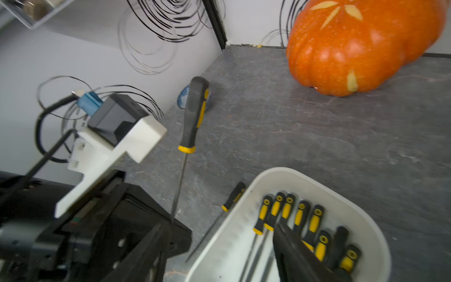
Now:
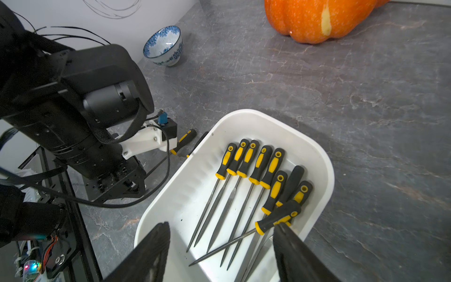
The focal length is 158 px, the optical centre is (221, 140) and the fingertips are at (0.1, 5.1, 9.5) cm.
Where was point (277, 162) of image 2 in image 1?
[317, 220]
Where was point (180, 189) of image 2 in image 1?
[220, 245]
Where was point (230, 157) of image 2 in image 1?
[267, 211]
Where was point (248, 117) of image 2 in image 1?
[284, 175]
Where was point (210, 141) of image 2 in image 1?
[248, 198]
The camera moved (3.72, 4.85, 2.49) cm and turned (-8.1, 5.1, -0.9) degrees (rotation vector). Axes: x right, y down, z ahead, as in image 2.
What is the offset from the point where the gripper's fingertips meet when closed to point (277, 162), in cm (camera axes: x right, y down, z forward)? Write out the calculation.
In image 1: (317, 220)
Lens distortion: small, but non-square pixels can throw off triangulation
Estimated depth ~ 23.6 cm
Right of the camera ~ 8.4 cm
Down from the camera ~ 3.0 cm
From the fingertips = (right, down, depth) - fingertips = (8.4, 3.0, 23.6) - (0.1, 5.1, 9.5) = (8.3, -2.1, 14.1) cm
Is that point where the fingertips would close? no
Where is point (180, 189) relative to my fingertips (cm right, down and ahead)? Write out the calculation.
In image 1: (220, 245)
Lens distortion: small, but non-square pixels can throw off triangulation
Estimated depth ~ 23.9 cm
Right of the camera ~ -6.2 cm
Down from the camera ~ 6.9 cm
From the fingertips = (right, down, depth) - fingertips = (-6.2, 6.9, 23.9) - (0.1, 5.1, 9.5) = (-6.3, 1.8, 14.4) cm
Is that point where the fingertips would close? no
